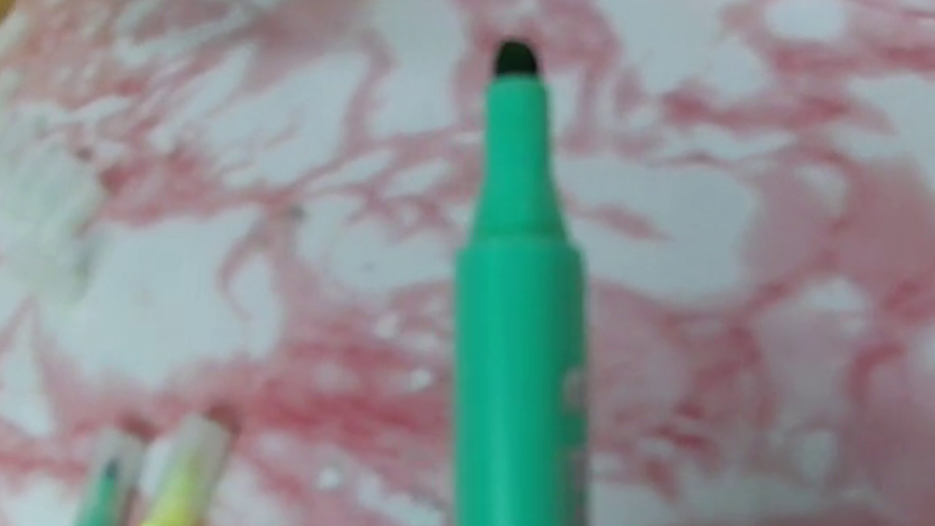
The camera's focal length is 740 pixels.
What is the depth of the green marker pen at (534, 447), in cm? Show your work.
Real size ≈ 1.3 cm
Edge pixels: (457, 447), (584, 447)
Size in pixels = 584 − 457 = 127 px
Depth = focal length × real size / size in pixels = 740 × 1.3 / 127 = 7.6 cm
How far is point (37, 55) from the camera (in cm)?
32.6
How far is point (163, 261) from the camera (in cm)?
23.2
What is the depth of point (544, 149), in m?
0.081
